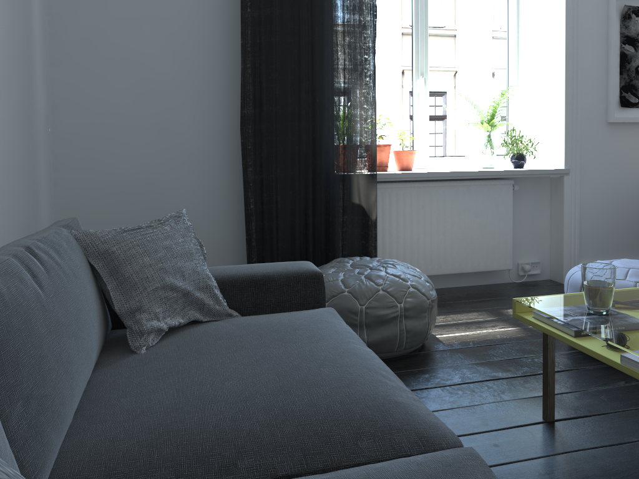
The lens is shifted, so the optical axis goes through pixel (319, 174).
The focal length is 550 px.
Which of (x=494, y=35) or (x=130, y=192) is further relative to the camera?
(x=494, y=35)

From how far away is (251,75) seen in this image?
2.99 metres

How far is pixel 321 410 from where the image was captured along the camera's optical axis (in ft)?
3.62

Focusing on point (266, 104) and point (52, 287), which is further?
point (266, 104)

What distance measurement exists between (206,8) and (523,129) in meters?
2.42

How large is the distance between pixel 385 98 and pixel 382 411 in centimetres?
294

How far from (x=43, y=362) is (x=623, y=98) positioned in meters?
3.86

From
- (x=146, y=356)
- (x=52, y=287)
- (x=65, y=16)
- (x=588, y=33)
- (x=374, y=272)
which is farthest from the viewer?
(x=588, y=33)

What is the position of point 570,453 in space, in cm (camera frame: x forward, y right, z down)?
(164, 75, 83)

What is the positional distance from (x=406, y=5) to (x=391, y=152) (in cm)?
103

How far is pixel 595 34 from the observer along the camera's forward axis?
3.67m

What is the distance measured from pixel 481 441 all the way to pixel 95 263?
4.21ft

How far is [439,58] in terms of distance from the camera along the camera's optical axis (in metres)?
3.93

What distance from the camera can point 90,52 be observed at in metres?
2.92

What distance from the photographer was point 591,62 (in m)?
3.67

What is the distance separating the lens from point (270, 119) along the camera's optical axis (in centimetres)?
299

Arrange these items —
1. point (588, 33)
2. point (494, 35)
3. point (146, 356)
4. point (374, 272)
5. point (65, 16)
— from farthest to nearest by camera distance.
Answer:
point (494, 35), point (588, 33), point (65, 16), point (374, 272), point (146, 356)

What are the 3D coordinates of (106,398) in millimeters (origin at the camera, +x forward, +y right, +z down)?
(1199, -465, 491)

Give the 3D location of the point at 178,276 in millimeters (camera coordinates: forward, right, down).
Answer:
(1632, -420, 305)

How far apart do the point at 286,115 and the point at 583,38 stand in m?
2.11

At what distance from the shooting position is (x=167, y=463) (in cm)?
96

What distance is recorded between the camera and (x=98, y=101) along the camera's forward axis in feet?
9.64

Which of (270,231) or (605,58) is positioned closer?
(270,231)
